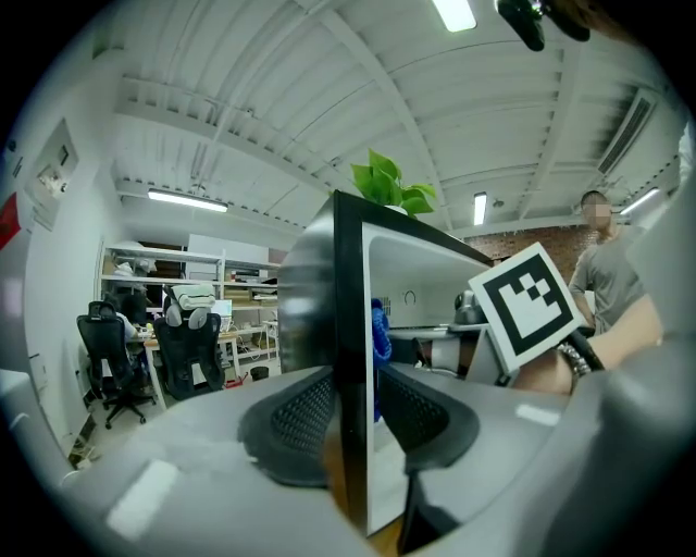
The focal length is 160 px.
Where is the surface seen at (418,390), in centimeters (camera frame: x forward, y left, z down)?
(7.3, -3.3, 5.5)

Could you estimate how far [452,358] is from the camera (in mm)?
101

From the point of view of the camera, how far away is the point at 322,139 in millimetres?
1540

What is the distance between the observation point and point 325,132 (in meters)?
1.437

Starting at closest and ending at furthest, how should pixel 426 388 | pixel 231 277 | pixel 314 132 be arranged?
pixel 426 388, pixel 314 132, pixel 231 277

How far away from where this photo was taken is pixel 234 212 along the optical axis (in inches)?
106.23

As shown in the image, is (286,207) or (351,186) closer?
(351,186)

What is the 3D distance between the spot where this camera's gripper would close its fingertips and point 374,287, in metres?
0.286

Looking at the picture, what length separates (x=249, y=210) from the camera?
291.8 cm

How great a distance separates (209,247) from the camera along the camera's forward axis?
9.813 ft

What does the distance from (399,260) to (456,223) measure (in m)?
4.254

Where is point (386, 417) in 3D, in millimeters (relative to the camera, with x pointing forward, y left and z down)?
(96, -23, 95)

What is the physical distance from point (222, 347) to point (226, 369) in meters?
0.489

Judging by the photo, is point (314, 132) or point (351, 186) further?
point (351, 186)

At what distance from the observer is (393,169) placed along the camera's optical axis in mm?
285

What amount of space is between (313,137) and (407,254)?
7.132 ft

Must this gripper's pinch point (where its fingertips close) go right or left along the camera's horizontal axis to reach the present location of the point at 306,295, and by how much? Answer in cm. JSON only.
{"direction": "left", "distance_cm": 5.4}

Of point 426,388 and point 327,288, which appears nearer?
point 426,388

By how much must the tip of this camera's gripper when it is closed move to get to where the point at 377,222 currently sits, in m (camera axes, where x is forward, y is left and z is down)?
(0.017, -0.011, -0.102)

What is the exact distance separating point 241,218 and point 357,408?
3829mm

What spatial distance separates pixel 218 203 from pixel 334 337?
2978 mm

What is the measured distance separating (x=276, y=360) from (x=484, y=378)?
3.473m

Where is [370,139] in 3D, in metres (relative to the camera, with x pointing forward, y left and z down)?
(1.562, -0.186, -1.675)

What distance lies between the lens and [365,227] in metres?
0.121

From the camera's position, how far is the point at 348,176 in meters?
2.244

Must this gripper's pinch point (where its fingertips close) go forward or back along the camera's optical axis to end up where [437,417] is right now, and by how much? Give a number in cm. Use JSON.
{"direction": "back", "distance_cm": 5.4}

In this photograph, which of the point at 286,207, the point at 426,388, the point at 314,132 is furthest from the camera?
the point at 286,207
